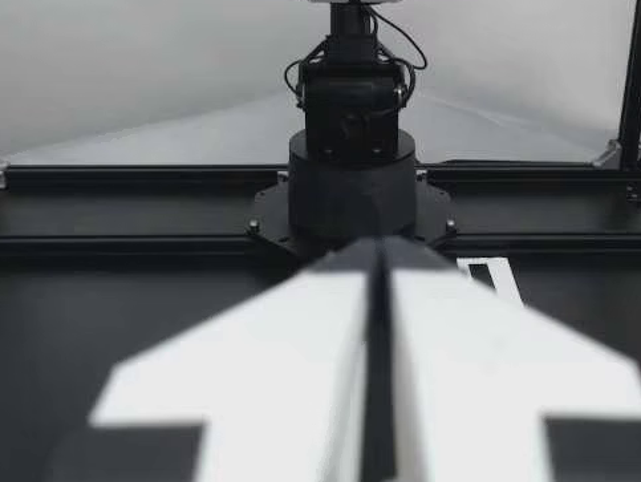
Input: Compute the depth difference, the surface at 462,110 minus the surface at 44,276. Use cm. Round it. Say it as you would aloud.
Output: twenty-six centimetres
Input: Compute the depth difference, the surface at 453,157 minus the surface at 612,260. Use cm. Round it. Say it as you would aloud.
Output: twenty-eight centimetres
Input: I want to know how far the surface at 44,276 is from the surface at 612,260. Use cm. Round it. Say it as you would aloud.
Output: forty-seven centimetres
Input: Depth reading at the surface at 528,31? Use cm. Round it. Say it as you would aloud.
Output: ninety-one centimetres
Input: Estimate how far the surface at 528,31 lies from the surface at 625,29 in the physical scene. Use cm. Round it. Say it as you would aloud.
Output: ten centimetres
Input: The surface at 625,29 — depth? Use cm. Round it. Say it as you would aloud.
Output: eighty-eight centimetres
